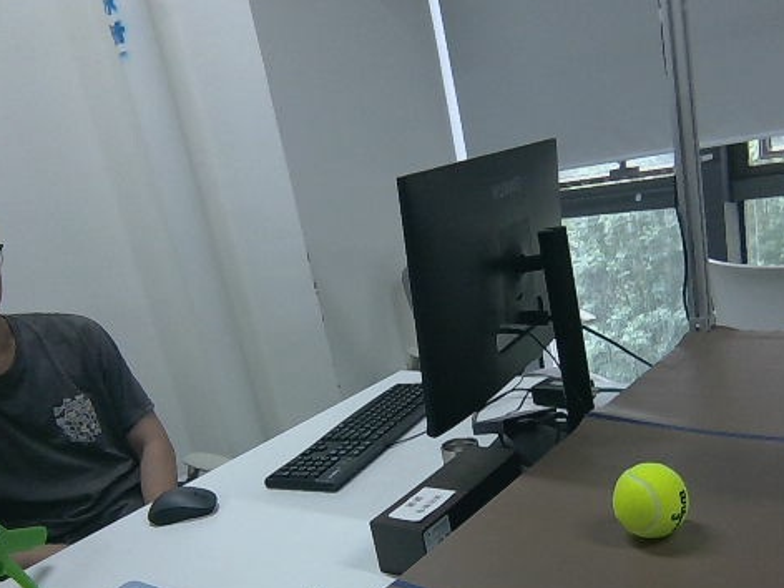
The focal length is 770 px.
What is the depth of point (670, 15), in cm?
113.2
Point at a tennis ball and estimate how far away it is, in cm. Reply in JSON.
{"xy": [650, 500], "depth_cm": 68.9}
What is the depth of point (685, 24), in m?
1.13
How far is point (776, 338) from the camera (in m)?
1.16
